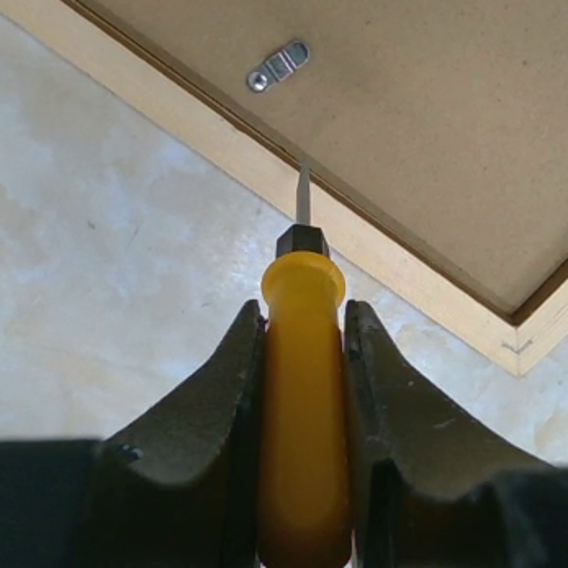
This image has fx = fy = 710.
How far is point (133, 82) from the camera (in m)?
0.23
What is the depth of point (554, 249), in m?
0.24
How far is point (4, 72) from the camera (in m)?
0.24
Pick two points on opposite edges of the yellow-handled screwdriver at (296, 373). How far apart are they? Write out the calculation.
Physical size ≈ 1.3 cm
Opposite edges: (265, 373), (342, 374)
Apparent size = √((342 - 265)² + (374 - 373)²) = 77 px
